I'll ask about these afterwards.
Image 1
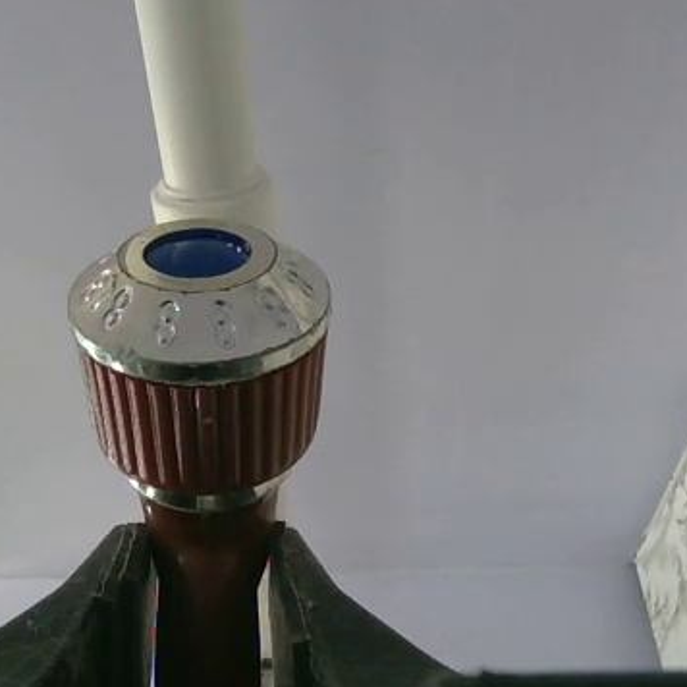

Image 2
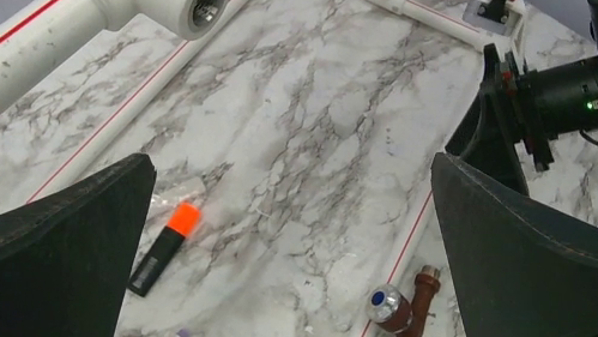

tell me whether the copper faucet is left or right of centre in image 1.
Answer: left
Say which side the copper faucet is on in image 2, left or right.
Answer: right
